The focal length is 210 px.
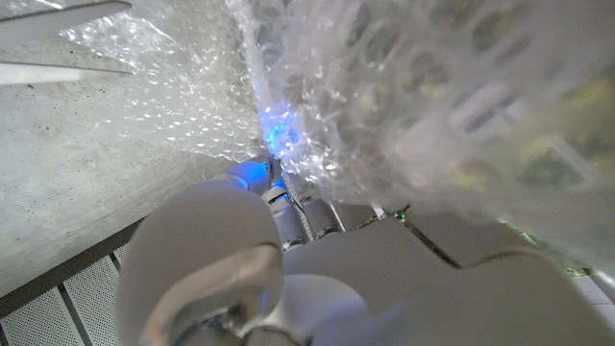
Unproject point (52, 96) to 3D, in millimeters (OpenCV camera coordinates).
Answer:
(-708, -212, 605)

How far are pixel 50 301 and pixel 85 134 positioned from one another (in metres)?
0.823

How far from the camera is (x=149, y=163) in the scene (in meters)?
1.010

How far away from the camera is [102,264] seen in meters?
1.101

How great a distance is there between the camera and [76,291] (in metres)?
1.029

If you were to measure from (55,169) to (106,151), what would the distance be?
5.78 inches

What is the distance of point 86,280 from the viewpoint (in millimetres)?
1057

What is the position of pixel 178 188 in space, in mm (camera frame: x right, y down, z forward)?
(-754, 59, 1294)

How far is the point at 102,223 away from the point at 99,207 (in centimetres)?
12.8

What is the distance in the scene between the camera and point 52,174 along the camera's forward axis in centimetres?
74.5

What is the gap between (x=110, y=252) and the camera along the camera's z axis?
113.4cm

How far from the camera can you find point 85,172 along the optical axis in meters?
0.822

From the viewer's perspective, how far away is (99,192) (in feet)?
3.041

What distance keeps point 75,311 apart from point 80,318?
0.039 m

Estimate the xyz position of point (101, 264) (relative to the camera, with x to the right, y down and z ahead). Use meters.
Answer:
(-1.037, 0.410, 1.100)

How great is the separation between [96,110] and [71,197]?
0.395m

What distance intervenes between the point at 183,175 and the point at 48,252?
2.011ft

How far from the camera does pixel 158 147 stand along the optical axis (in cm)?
98.0
